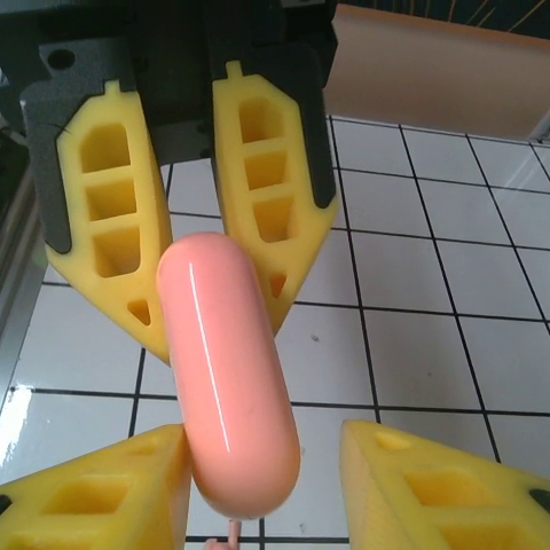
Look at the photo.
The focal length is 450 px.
### The tile at (417, 352), left of the hand or right of it?
(A) left
(B) right
B

### The tile at (417, 352) — how far ahead of the fingertips along the approach axis?
(A) 282 mm
(B) 563 mm
(C) 141 mm
(D) 1127 mm
A

